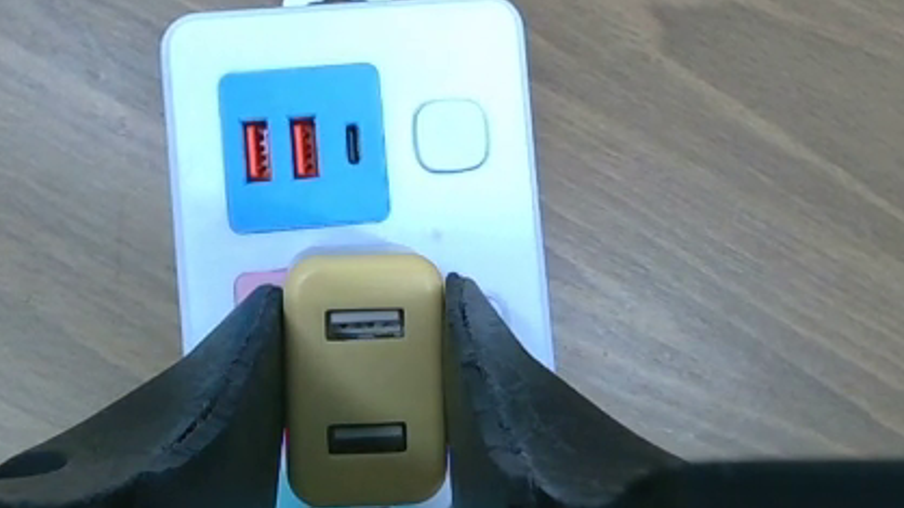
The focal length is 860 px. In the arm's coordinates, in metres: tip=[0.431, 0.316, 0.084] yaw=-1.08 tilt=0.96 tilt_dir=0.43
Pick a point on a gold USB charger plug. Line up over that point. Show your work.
Gold USB charger plug: pixel (364, 381)
Spot straight below the gripper: (367, 302)
Error right in the picture ≈ -0.001 m
Error up in the picture ≈ -0.013 m
Picture right, in the arm's axes = (cos(yaw), sin(yaw)) = (cos(-1.08), sin(-1.08)) = (0.471, -0.882)
Picture up, in the arm's axes = (-sin(yaw), cos(yaw)) = (0.882, 0.471)
Move = error right * picture right + error up * picture up = -0.001 * (0.471, -0.882) + (-0.013) * (0.882, 0.471) = (-0.012, -0.005) m
New position = tip + move = (0.431, 0.316) + (-0.012, -0.005) = (0.419, 0.311) m
Distance to move = sqrt((-0.012)^2 + (-0.005)^2) = 0.013 m
Lined up before the move (within 0.02 m)? 0.013 < 0.02, so yes
